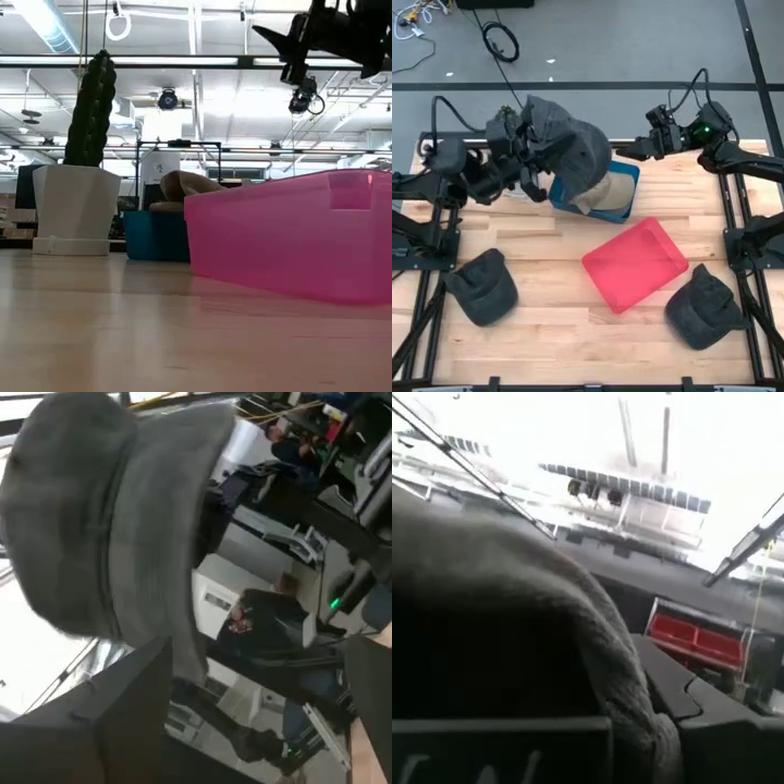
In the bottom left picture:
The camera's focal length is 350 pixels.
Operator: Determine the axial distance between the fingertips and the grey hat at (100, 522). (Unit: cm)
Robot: 13.6 cm
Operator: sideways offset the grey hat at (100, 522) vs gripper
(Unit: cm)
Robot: Left by 9.4 cm
